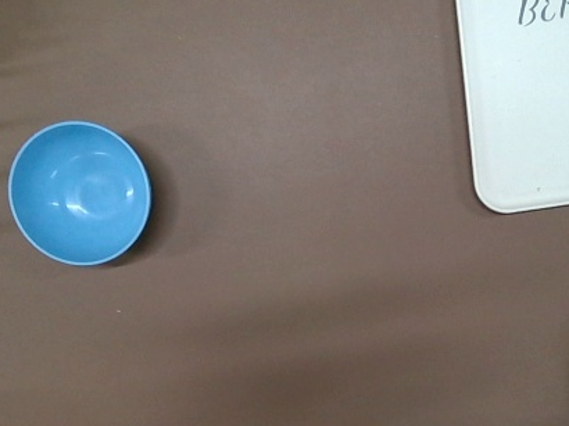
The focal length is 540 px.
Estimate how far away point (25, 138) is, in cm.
54.9
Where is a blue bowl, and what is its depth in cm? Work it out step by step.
Location: (78, 192)
Edges: (27, 140), (133, 246)
Size in pixels = √((133 - 27)² + (246 - 140)²) = 150 px
Physical size ≈ 14.2 cm
Distance = focal length · physical size / size in pixels = 540 · 14.2 / 150 = 51.1 cm
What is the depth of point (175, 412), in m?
0.585
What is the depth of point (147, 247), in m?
0.561
